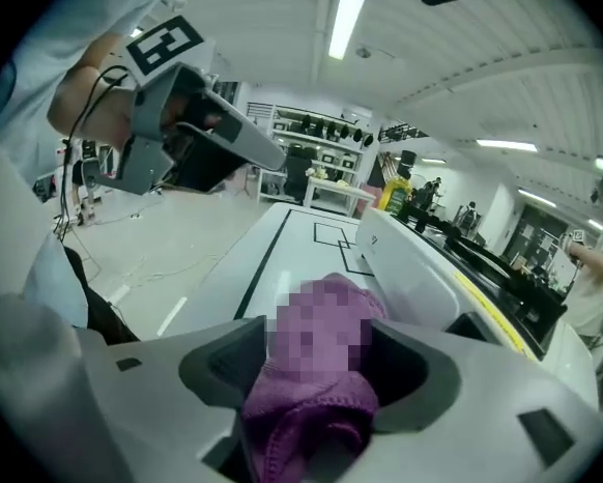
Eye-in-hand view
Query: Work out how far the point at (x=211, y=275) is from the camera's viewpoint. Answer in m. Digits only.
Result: 0.17
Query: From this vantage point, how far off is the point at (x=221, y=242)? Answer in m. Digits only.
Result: 1.74
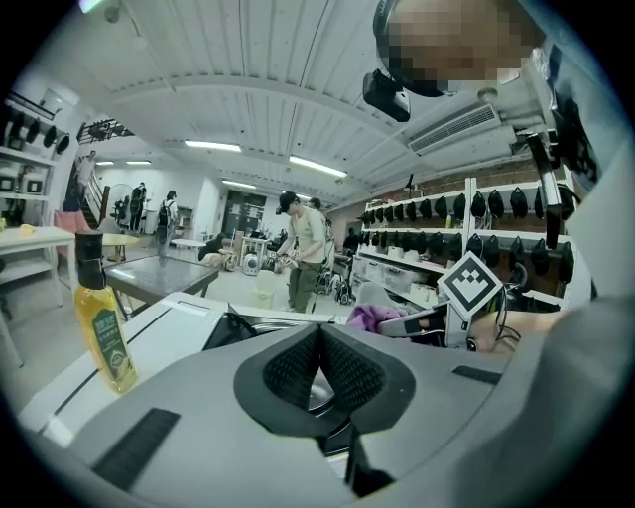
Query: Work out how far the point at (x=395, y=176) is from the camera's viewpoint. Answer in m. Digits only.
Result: 3.17
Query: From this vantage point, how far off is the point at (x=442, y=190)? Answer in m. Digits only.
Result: 2.03
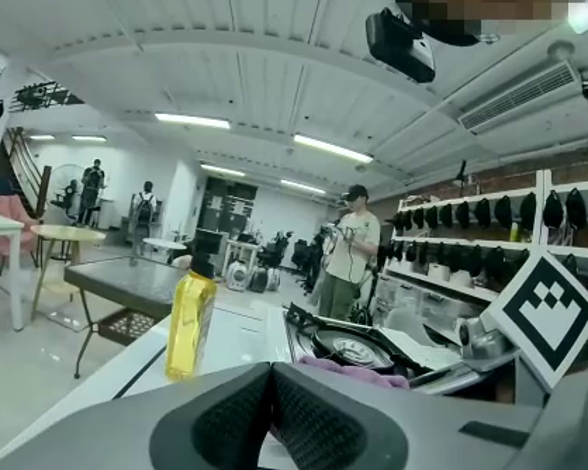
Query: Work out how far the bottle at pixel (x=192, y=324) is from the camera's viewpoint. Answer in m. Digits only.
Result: 0.22
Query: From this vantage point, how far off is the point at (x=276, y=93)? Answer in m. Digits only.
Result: 2.74
